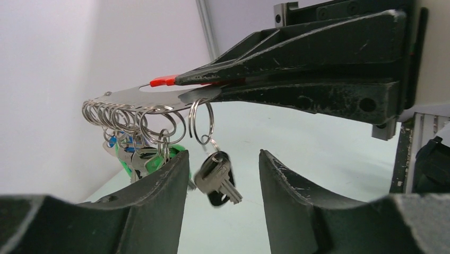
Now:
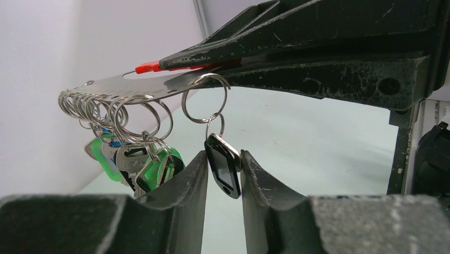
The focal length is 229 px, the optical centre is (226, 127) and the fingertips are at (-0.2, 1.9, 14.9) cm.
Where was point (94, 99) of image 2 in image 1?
[118, 108]
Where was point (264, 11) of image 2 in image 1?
[265, 38]
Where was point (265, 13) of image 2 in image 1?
[266, 39]
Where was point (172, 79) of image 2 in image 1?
[185, 93]
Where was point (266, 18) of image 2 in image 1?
[267, 45]
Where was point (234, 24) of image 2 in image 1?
[240, 47]
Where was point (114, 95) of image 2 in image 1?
[137, 106]
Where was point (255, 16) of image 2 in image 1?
[258, 41]
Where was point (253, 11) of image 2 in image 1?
[257, 37]
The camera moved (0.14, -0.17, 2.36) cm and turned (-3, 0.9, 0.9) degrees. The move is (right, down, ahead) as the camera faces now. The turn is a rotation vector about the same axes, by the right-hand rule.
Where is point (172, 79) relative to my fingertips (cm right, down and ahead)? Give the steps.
Match in image 1: (185, 93)
Lens distortion: small
Without the rotation = (185, 93) rotated by (3, -0.9, -0.9) degrees = (180, 81)
Parallax in x = 180 − 172 = 8 px, too small to triangulate
Depth by eye ≈ 13.1 cm
Right of the camera = (x − centre x) × depth / focal length = (172 − 226) × 13.1 / 229 = -3.1 cm
Down from the camera = (y − centre y) × depth / focal length = (79 − 127) × 13.1 / 229 = -2.7 cm
From the fingertips = (right, down, depth) − fingertips = (-3.1, -2.7, 13.1) − (-0.2, 1.9, 14.9) = (-2.9, -4.6, -1.8) cm
Between the fingers? no
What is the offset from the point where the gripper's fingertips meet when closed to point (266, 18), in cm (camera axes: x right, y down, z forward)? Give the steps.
Match in image 1: (267, 45)
Lens distortion: small
Without the rotation = (267, 45) rotated by (3, -0.9, -0.9) degrees = (263, 31)
Parallax in y = 31 − 18 = 13 px
Pixels from centre = 31 − 127 = -96 px
Depth = (focal length × move down − pixels from centre × move ahead) / parallax = (229 × (-0.17) − (-96) × 2.36) / 13 = (-38.93 − (-226.56)) / 13 = 187.63 / 13 = 14.4 cm
Right of the camera = (x − centre x) × depth / focal length = (266 − 226) × 14.4 / 229 = 2.5 cm
Down from the camera = (y − centre y) × depth / focal length = (18 − 127) × 14.4 / 229 = -6.9 cm
From the fingertips = (right, down, depth) − fingertips = (2.5, -6.9, 14.4) − (-0.2, 1.9, 14.9) = (2.7, -8.8, -0.5) cm
Between the fingers? no
